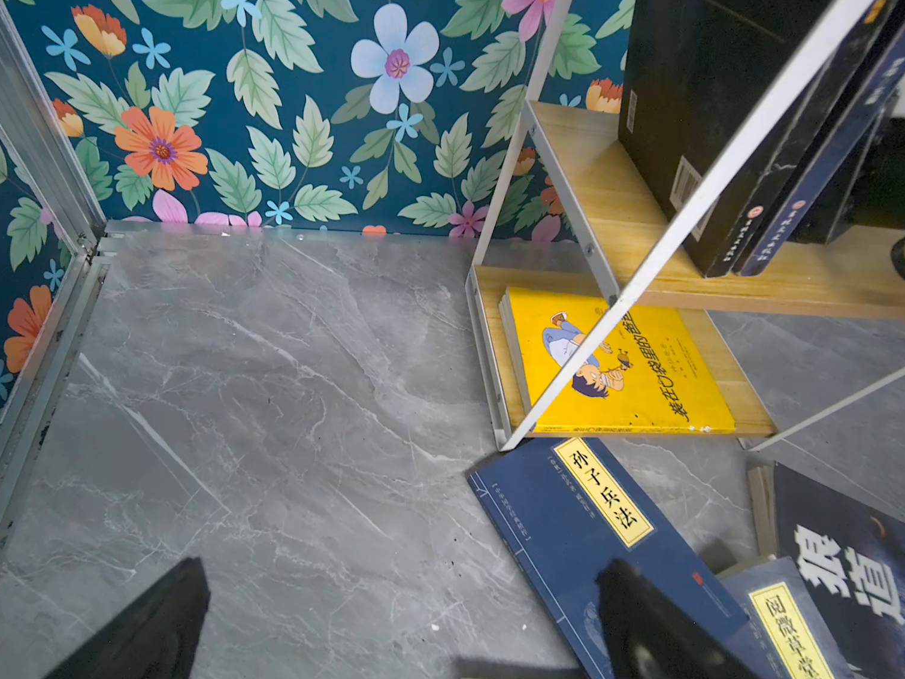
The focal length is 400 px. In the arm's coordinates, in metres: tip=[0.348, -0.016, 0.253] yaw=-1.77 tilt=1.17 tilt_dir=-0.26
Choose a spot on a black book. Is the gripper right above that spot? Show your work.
Black book: at (686, 100)
Going straight down, the gripper lands at: (355, 663)
Error right in the picture ≈ 0.149 m
Error up in the picture ≈ 0.220 m
Picture right, in the arm's axes = (cos(yaw), sin(yaw)) = (cos(-1.77), sin(-1.77)) = (-0.198, -0.980)
Picture up, in the arm's axes = (-sin(yaw), cos(yaw)) = (0.980, -0.198)
Move = error right × picture right + error up × picture up = 0.149 × (-0.198, -0.980) + 0.220 × (0.980, -0.198) = (0.186, -0.190) m
Goal = tip + move = (0.348, -0.016) + (0.186, -0.190) = (0.534, -0.206) m
Length of the move = √(0.186² + (-0.190)²) = 0.266 m
Lined up (within 0.02 m)? 0.266 ≥ 0.02, so no
